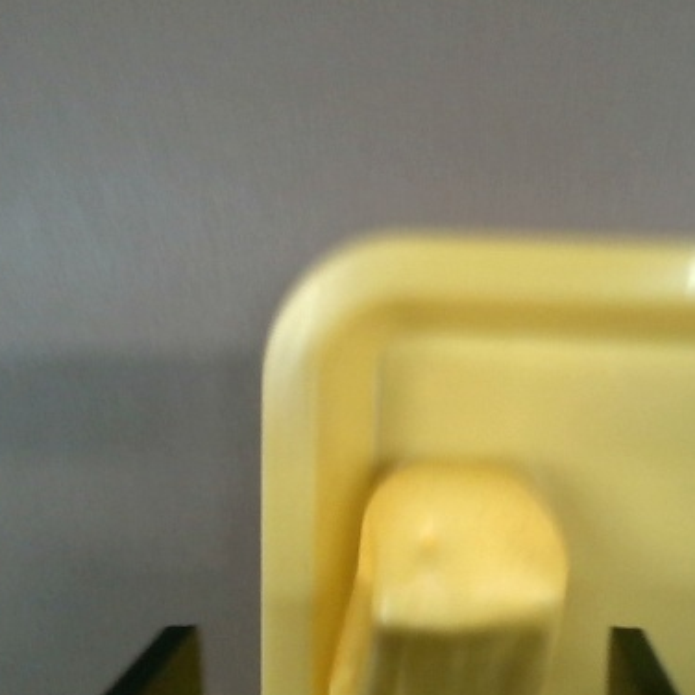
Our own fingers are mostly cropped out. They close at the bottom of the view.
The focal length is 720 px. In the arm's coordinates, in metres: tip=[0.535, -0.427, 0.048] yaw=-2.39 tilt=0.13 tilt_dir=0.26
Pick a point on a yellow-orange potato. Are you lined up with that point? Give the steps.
Yellow-orange potato: at (446, 640)
Where the gripper would land: (423, 638)
Gap right in the picture ≈ 0.006 m
Gap up in the picture ≈ 0.000 m
Picture right, in the arm's axes = (cos(yaw), sin(yaw)) = (cos(-2.39), sin(-2.39)) = (-0.731, -0.683)
Picture up, in the arm's axes = (-sin(yaw), cos(yaw)) = (0.683, -0.731)
Move = gap right · picture right + gap up · picture up = 0.006 · (-0.731, -0.683) + 0.000 · (0.683, -0.731) = (-0.004, -0.004) m
Goal = tip + move = (0.535, -0.427) + (-0.004, -0.004) = (0.531, -0.431) m
Length of the move = √((-0.004)² + (-0.004)²) = 0.006 m
Lined up (within 0.02 m)? 0.006 < 0.02, so yes
